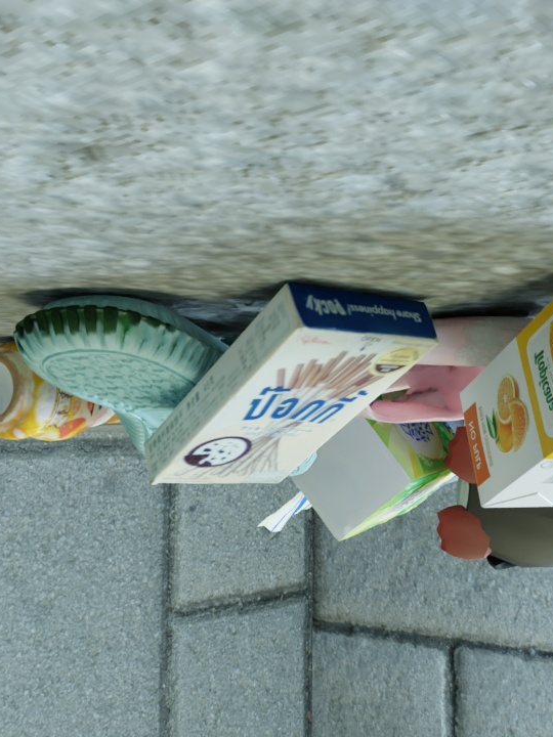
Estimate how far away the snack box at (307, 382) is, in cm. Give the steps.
Opposite edges: (169, 483), (384, 295)
True span parallel to the image plane ≈ 14.1 cm
Span in the image = √((384 - 169)² + (483 - 295)²) = 286 px
Focal length ≈ 940 px
Distance = focal length · true span / span in the image = 940 · 14.1 / 286 = 46.3 cm
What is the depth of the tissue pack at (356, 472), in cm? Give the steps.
Opposite edges: (258, 525), (455, 426)
True span parallel to the image plane ≈ 18.5 cm
Span in the image = √((455 - 258)² + (525 - 426)²) = 220 px
Distance = focal length · true span / span in the image = 940 · 18.5 / 220 = 79.0 cm
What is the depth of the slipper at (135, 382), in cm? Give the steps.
Opposite edges: (26, 315), (166, 420)
True span parallel to the image plane ≈ 10.1 cm
Span in the image = √((166 - 26)² + (420 - 315)²) = 175 px
Distance = focal length · true span / span in the image = 940 · 10.1 / 175 = 54.3 cm
